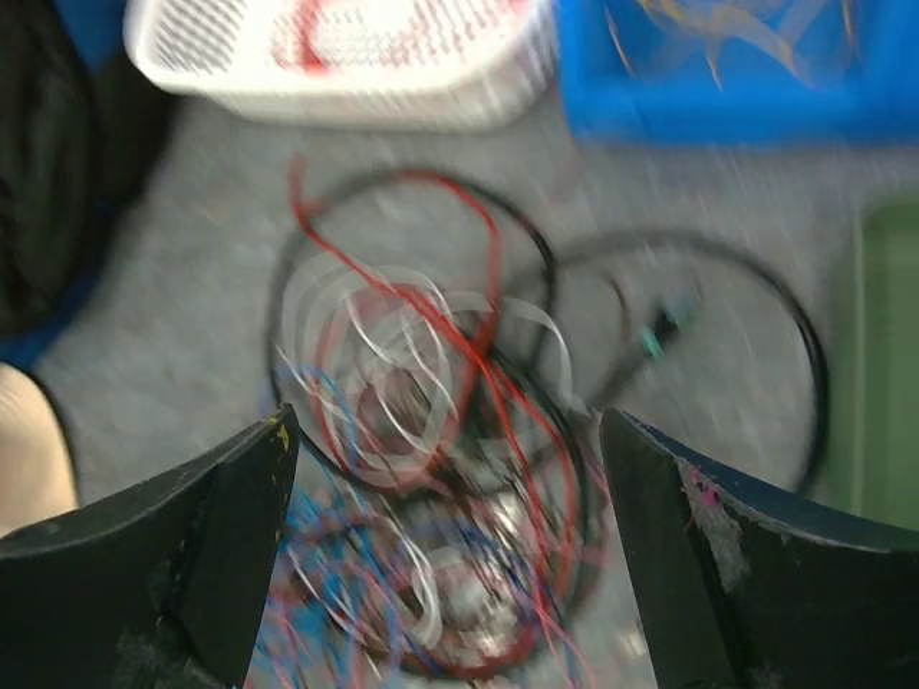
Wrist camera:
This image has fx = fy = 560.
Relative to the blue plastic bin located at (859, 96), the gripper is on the left.
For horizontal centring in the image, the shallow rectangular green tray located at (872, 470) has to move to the left.
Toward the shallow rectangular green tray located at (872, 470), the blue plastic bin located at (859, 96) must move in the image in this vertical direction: down.
